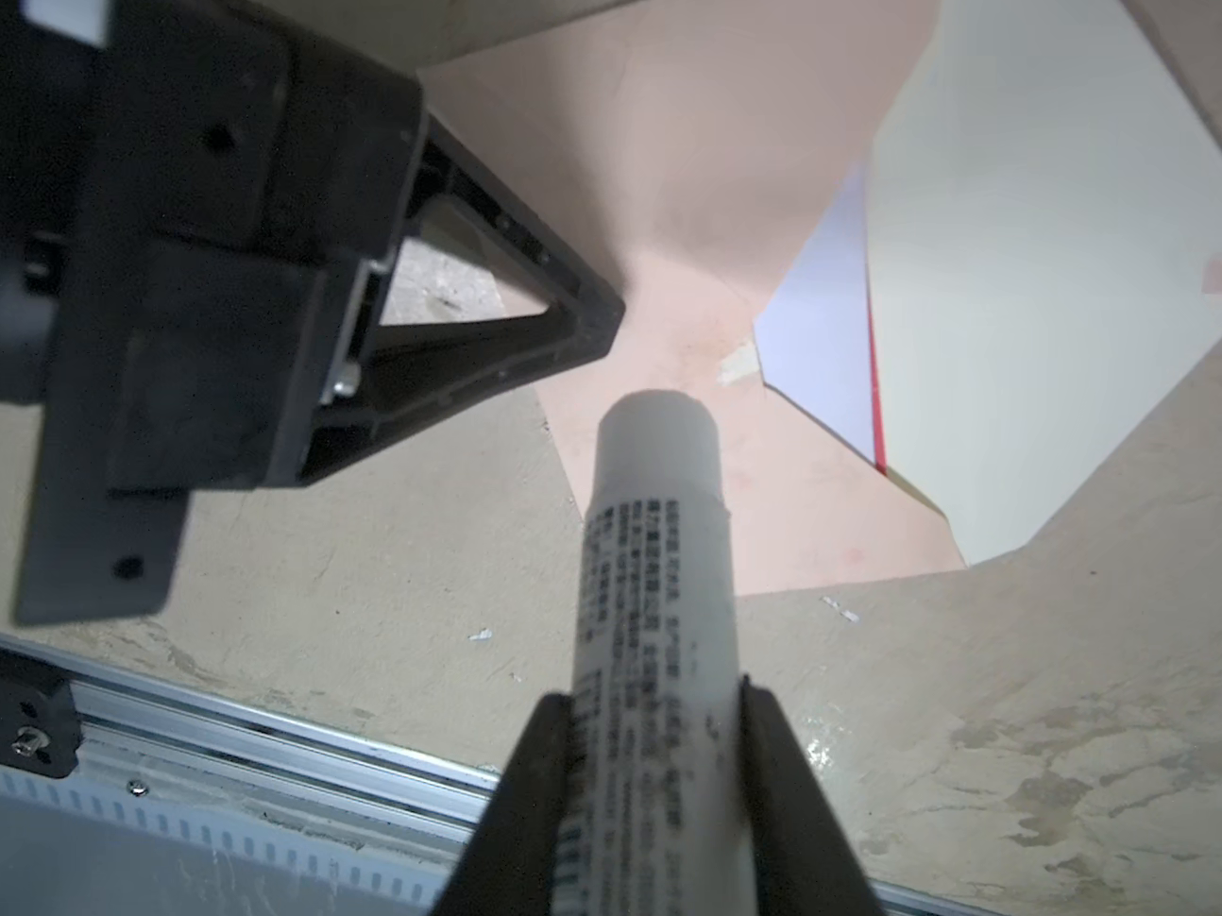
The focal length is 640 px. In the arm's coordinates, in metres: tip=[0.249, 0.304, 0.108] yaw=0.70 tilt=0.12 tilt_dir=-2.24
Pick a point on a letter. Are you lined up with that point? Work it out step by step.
Letter: pixel (823, 325)
Spot straight below the gripper: (685, 406)
Error right in the image ≈ 0.033 m
Error up in the image ≈ 0.024 m
Image right, in the arm's axes = (cos(yaw), sin(yaw)) = (cos(0.70), sin(0.70)) = (0.765, 0.644)
Image up, in the arm's axes = (-sin(yaw), cos(yaw)) = (-0.644, 0.765)
Move = error right * image right + error up * image up = 0.033 * (0.765, 0.644) + 0.024 * (-0.644, 0.765) = (0.010, 0.040) m
Goal = tip + move = (0.249, 0.304) + (0.010, 0.040) = (0.259, 0.344) m
Length of the move = sqrt(0.010^2 + 0.040^2) = 0.041 m
Lined up (within 0.02 m)? 0.041 >= 0.02, so no
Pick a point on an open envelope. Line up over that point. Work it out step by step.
Open envelope: pixel (720, 138)
Spot straight below the gripper: (685, 406)
Error right in the image ≈ 0.006 m
Error up in the image ≈ 0.065 m
Image right, in the arm's axes = (cos(yaw), sin(yaw)) = (cos(0.70), sin(0.70)) = (0.765, 0.644)
Image up, in the arm's axes = (-sin(yaw), cos(yaw)) = (-0.644, 0.765)
Move = error right * image right + error up * image up = 0.006 * (0.765, 0.644) + 0.065 * (-0.644, 0.765) = (-0.037, 0.054) m
Goal = tip + move = (0.249, 0.304) + (-0.037, 0.054) = (0.212, 0.358) m
Length of the move = sqrt((-0.037)^2 + 0.054^2) = 0.065 m
Lined up to begin with (within 0.02 m)? 0.065 >= 0.02, so no
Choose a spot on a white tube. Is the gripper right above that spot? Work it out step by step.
White tube: pixel (656, 561)
Spot straight below the gripper: (685, 406)
Error right in the image ≈ 0.001 m
Error up in the image ≈ 0.026 m (measured in the arm's xy plane; from this camera angle, the point appears below the landing spot)
Image right, in the arm's axes = (cos(yaw), sin(yaw)) = (cos(0.70), sin(0.70)) = (0.765, 0.644)
Image up, in the arm's axes = (-sin(yaw), cos(yaw)) = (-0.644, 0.765)
Move = error right * image right + error up * image up = 0.001 * (0.765, 0.644) + 0.026 * (-0.644, 0.765) = (-0.016, 0.021) m
Goal = tip + move = (0.249, 0.304) + (-0.016, 0.021) = (0.233, 0.325) m
Length of the move = sqrt((-0.016)^2 + 0.021^2) = 0.026 m
Lined up (within 0.02 m)? 0.026 >= 0.02, so no
